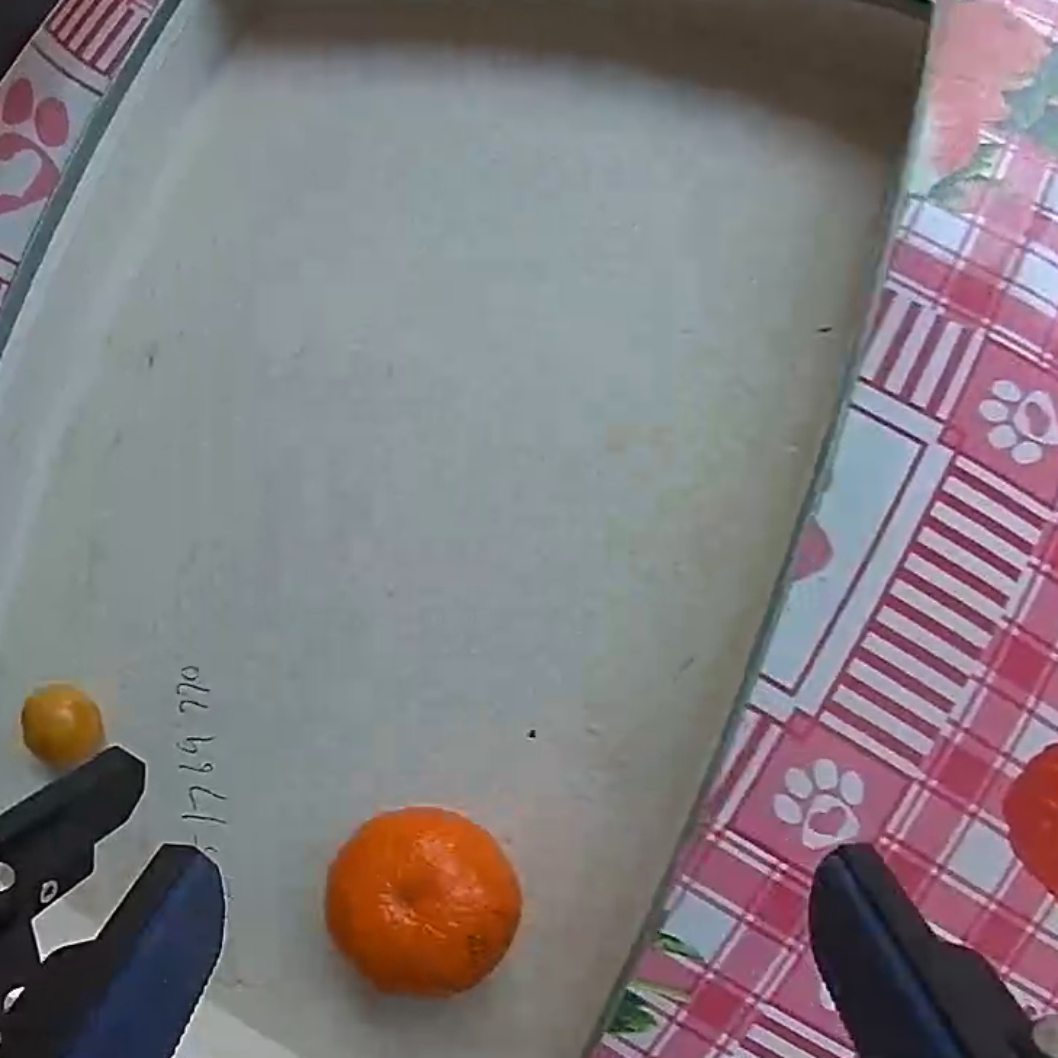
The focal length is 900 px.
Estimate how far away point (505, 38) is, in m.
0.219
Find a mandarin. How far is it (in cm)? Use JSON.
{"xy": [424, 900], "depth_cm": 18.6}
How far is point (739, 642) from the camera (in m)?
0.191
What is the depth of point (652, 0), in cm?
20.1
